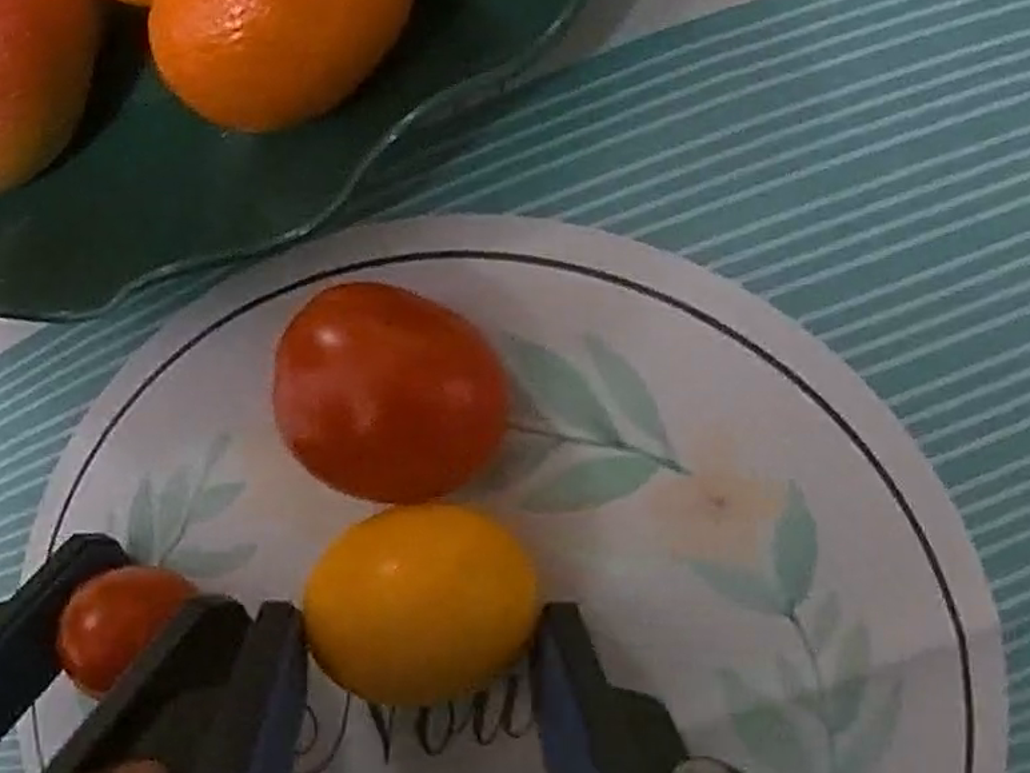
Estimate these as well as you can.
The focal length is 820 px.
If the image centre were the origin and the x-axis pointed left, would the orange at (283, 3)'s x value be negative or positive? positive
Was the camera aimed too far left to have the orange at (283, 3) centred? no
